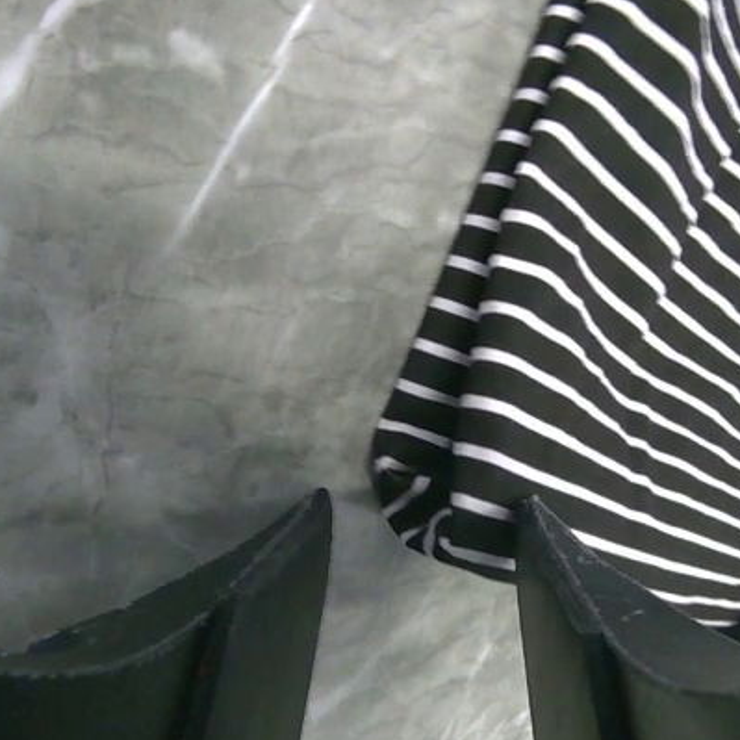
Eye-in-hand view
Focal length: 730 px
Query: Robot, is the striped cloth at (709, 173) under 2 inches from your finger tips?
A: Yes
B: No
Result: B
